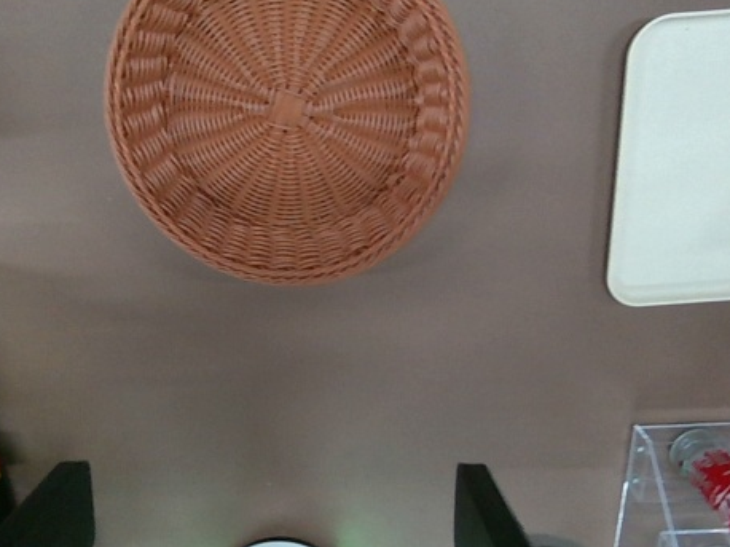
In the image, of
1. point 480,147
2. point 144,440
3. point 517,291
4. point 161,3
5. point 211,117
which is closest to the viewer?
point 161,3

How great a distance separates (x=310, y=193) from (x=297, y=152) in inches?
1.54

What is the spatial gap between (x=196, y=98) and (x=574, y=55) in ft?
1.076

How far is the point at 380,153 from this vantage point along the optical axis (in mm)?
551

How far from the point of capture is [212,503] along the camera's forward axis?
2.285 ft

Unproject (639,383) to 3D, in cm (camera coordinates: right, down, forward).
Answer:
(28.7, 11.5, 66.4)

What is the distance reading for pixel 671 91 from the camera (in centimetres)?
55.8

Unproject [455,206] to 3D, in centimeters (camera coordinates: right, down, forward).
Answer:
(8.3, -6.3, 58.6)

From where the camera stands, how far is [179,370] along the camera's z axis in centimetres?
63.4

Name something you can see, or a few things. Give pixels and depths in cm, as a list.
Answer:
- basket (286, 115): 53.4 cm
- tray (703, 155): 58.0 cm

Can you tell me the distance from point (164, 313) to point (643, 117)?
0.484 metres

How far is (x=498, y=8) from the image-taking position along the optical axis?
0.527 meters

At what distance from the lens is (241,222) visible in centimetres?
56.3

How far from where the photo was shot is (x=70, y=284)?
1.951 ft

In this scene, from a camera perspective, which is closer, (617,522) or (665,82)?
(665,82)

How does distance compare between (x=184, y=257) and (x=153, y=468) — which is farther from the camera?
(x=153, y=468)

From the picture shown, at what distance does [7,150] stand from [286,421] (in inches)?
15.09

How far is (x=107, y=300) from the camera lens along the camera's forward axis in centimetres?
60.3
